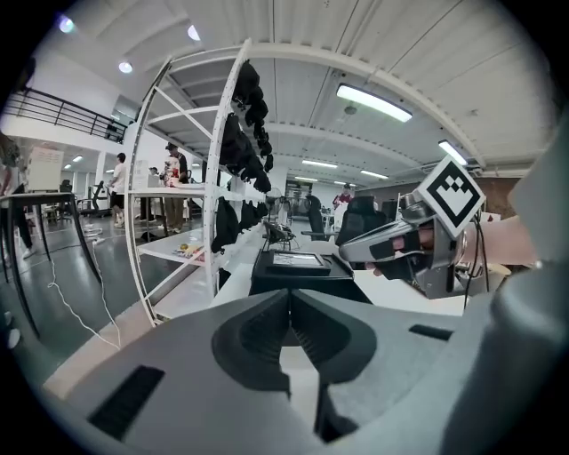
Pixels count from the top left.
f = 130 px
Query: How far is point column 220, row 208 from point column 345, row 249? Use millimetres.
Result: 544
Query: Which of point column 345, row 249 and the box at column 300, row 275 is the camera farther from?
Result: box at column 300, row 275
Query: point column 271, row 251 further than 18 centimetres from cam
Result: yes
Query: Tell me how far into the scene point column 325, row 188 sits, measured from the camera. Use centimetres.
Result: 493.2
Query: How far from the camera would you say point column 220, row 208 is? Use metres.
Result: 0.556
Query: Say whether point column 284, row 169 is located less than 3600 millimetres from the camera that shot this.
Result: no
